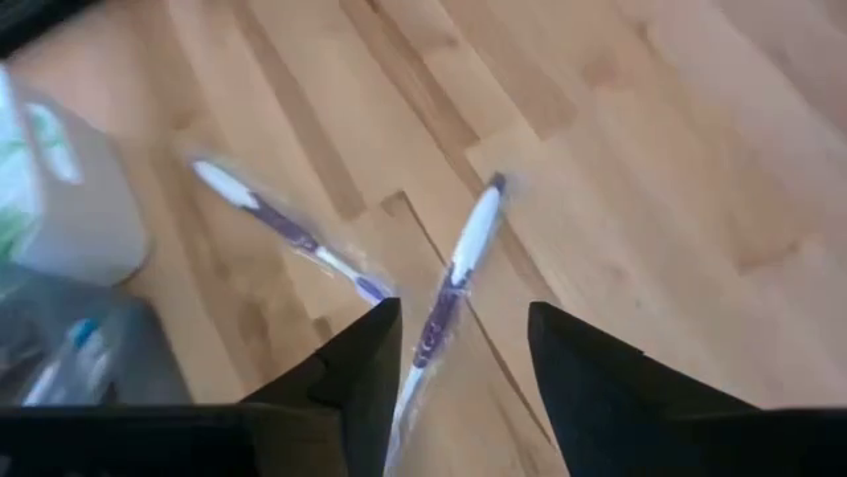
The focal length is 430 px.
Forward distance along the gripper's axis, fingertips to the toothbrush seen at <245, 199>? In meters, please.
Around 0.18 meters.
Need the left-right offset of the toothbrush seen at <245, 199> wrt the fingertips. In meters, please.
Left 0.13 meters.
